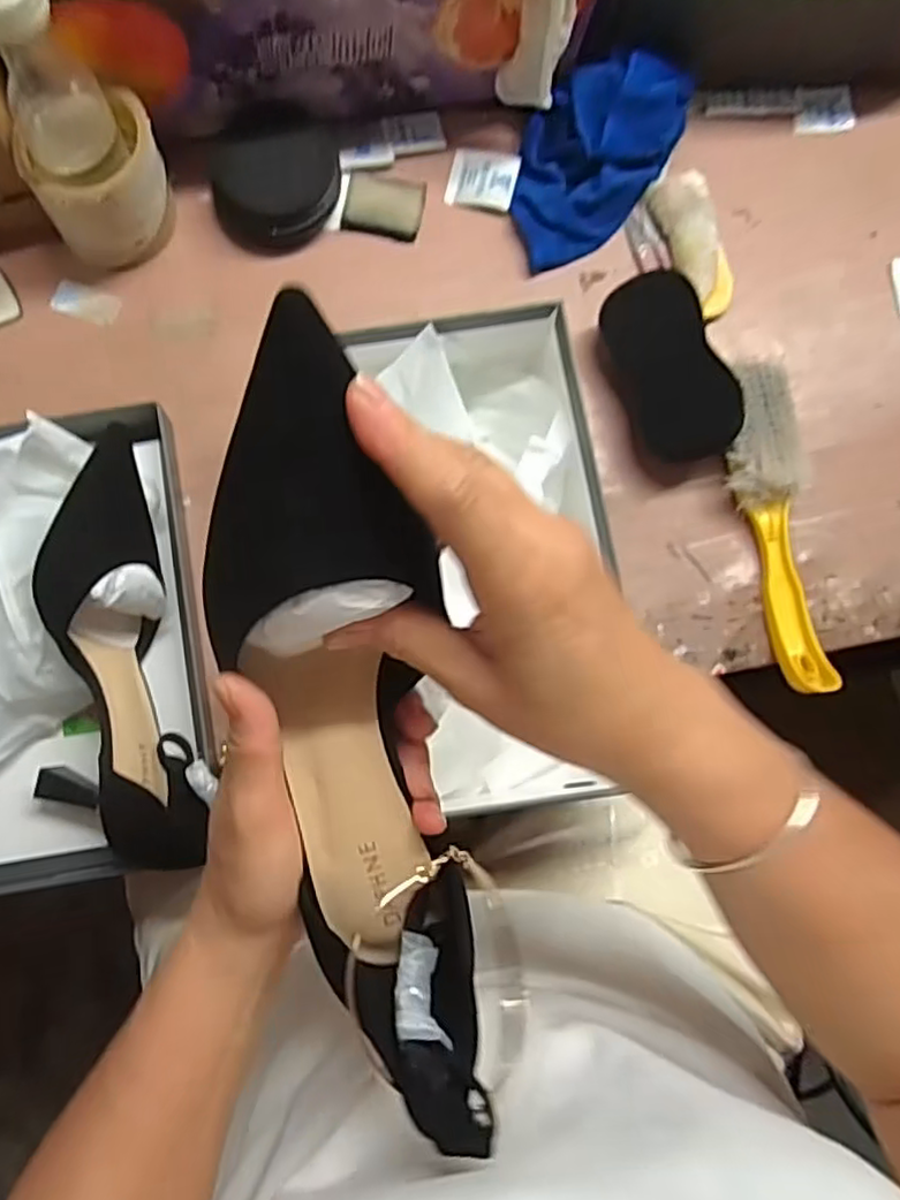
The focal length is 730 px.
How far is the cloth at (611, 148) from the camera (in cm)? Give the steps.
Edge pixels: (680, 68), (527, 267)
True span across the line of sight ≈ 18.3 cm
Span in pixels = √((680 - 527)² + (267 - 68)²) = 251 px
Depth = focal length · true span / span in pixels = 730 · 18.3 / 251 = 53.2 cm
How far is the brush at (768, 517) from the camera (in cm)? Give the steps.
Edge pixels: (747, 359), (803, 695)
True span across the line of sight ≈ 23.3 cm
Span in pixels = √((803 - 747)² + (695 - 359)²) = 341 px
Depth = focal length · true span / span in pixels = 730 · 23.3 / 341 = 49.9 cm
